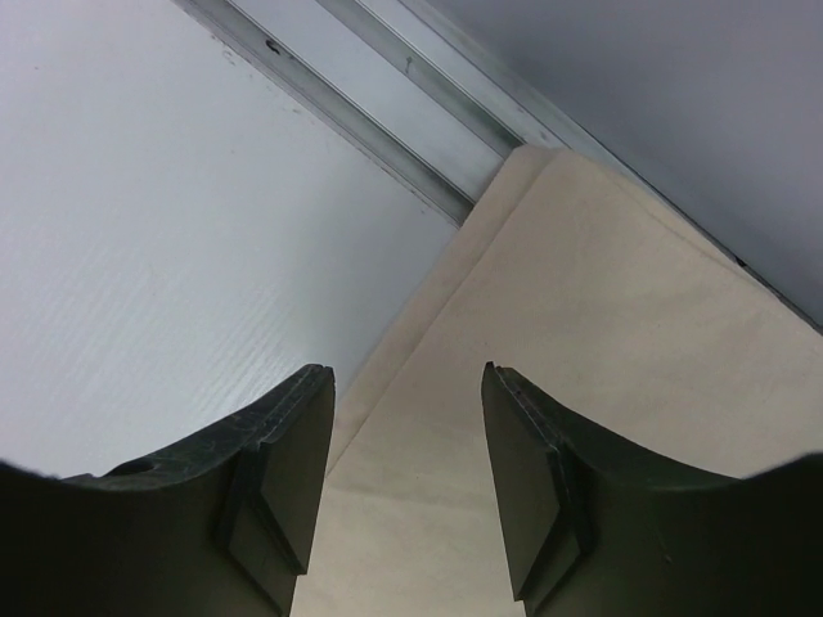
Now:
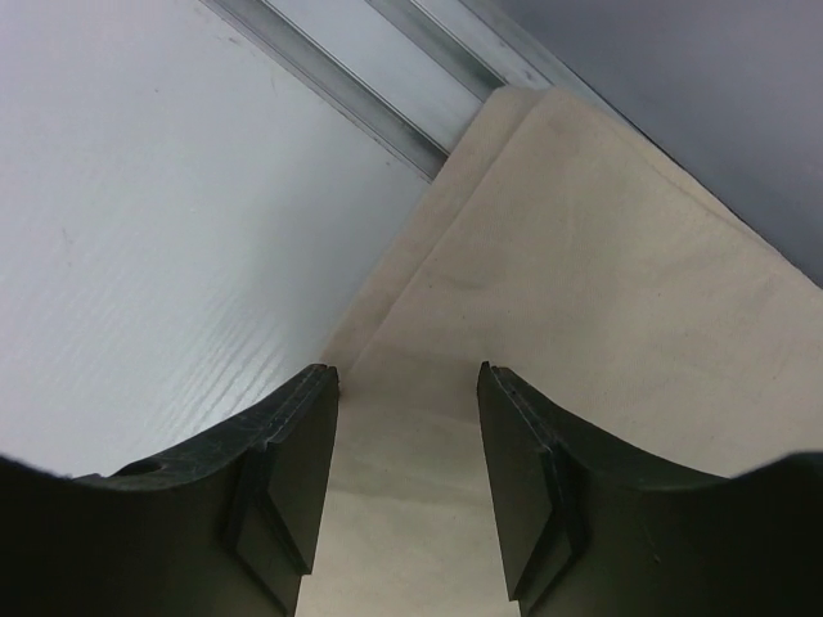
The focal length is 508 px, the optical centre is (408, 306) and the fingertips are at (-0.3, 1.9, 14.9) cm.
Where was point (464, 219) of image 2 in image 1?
[488, 259]
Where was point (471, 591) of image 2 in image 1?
[489, 590]
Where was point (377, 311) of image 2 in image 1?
[411, 338]
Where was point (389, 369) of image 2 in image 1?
[420, 388]
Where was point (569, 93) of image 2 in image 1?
[579, 152]
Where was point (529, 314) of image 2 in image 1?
[542, 341]
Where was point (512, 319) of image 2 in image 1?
[528, 346]
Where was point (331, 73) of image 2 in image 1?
[375, 135]
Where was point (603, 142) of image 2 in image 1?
[608, 194]
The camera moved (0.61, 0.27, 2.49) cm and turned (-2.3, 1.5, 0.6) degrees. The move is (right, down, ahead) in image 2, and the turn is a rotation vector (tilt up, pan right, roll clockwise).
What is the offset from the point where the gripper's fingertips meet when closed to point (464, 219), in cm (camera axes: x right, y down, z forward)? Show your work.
Same point in image 1: (488, 259)
Lens distortion: small
Without the rotation = (488, 259) rotated by (2.3, -1.5, -0.6) degrees = (474, 238)
Shift in y = 238 - 219 = 19 px
Pixels from centre = 238 - 306 = -68 px
Depth = (focal length * move down - pixels from centre * move ahead) / shift = (508 * 0.27 - (-68) * 2.49) / 19 = (137.16 - (-169.32)) / 19 = 306.48 / 19 = 16.1 cm
Right of the camera = (x - centre x) * depth / focal length = (464 - 408) * 16.1 / 508 = 1.8 cm
Down from the camera = (y - centre y) * depth / focal length = (219 - 306) * 16.1 / 508 = -2.8 cm
From the fingertips = (right, down, depth) - fingertips = (1.8, -2.8, 16.1) - (-0.3, 1.9, 14.9) = (2.1, -4.7, 1.2) cm
Between the fingers? no
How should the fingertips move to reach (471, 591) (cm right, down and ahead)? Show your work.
Same point in image 1: (489, 590)
Lens distortion: small
Without the rotation = (489, 590) rotated by (2.3, -1.5, -0.6) degrees = (477, 562)
Shift in y = 562 - 591 = -29 px
Pixels from centre = 562 - 306 = 256 px
Depth = (focal length * move down - pixels from centre * move ahead) / shift = (508 * 0.27 - 256 * 2.49) / (-29) = (137.16 - 637.44) / (-29) = -500.28 / (-29) = 17.3 cm
Right of the camera: about 2.1 cm
Down from the camera: about 9.9 cm
From the fingertips = (right, down, depth) - fingertips = (2.1, 9.9, 17.3) - (-0.3, 1.9, 14.9) = (2.4, 8.0, 2.4) cm
Between the fingers? no
